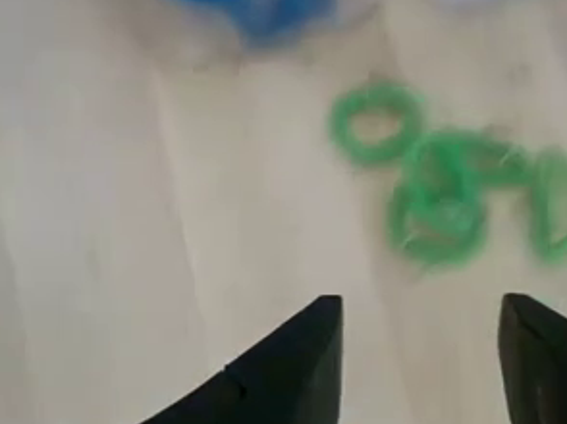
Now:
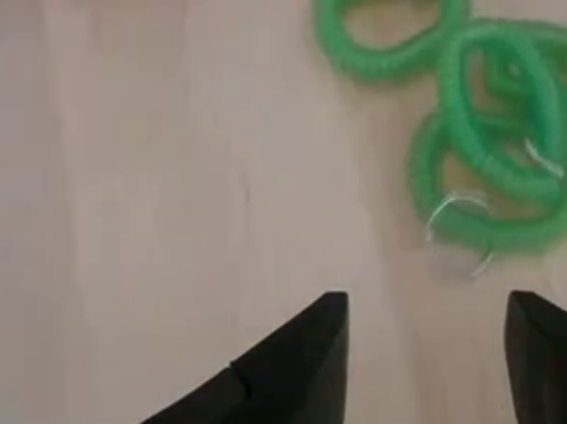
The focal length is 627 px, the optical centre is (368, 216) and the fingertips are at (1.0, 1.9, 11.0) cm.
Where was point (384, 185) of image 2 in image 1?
[373, 224]
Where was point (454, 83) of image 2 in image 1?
[413, 167]
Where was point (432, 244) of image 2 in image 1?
[402, 259]
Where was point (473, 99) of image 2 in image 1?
[424, 177]
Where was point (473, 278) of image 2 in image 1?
[425, 278]
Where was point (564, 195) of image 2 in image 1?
[475, 231]
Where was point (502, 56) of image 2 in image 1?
[440, 152]
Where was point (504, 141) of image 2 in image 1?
[442, 201]
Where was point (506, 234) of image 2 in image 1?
[443, 253]
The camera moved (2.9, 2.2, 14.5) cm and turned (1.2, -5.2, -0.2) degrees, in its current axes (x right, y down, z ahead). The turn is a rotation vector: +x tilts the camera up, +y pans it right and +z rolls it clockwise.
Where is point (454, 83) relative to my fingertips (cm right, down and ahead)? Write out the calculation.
Match in image 1: (413, 167)
Lens distortion: small
With the camera's turn undone = (413, 167) rotated by (-1.2, 5.2, 0.2) degrees = (471, 180)
Disparity in y = 180 - 83 = 97 px
Pixels from centre = 180 - 216 = -36 px
Depth = (focal length * move down - pixels from centre * move ahead) / disparity = (627 * 2.2 - (-36) * 14.5) / 97 = (1379.4 - (-522)) / 97 = 1901.4 / 97 = 19.6 cm
Right of the camera = (x - centre x) * depth / focal length = (454 - 368) * 19.6 / 627 = 2.7 cm
Down from the camera = (y - centre y) * depth / focal length = (83 - 216) * 19.6 / 627 = -4.2 cm
Offset = (right, down, depth) - fingertips = (2.7, -4.2, 19.6) - (1.0, 1.9, 11.0) = (1.7, -6.1, 8.6) cm
Would closing now pinch that exact spot? no
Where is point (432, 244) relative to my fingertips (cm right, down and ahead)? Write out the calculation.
Match in image 1: (402, 259)
Lens distortion: small
With the camera's turn undone = (402, 259) rotated by (-1.2, 5.2, 0.2) degrees = (459, 273)
Disparity in y = 273 - 244 = 29 px
Pixels from centre = 273 - 216 = 57 px
Depth = (focal length * move down - pixels from centre * move ahead) / disparity = (627 * 2.2 - 57 * 14.5) / 29 = (1379.4 - 826.5) / 29 = 552.9 / 29 = 19.1 cm
Right of the camera = (x - centre x) * depth / focal length = (432 - 368) * 19.1 / 627 = 1.9 cm
Down from the camera = (y - centre y) * depth / focal length = (244 - 216) * 19.1 / 627 = 0.9 cm
Offset = (right, down, depth) - fingertips = (1.9, 0.9, 19.1) - (1.0, 1.9, 11.0) = (0.9, -1.0, 8.1) cm
Would closing now pinch that exact spot? no
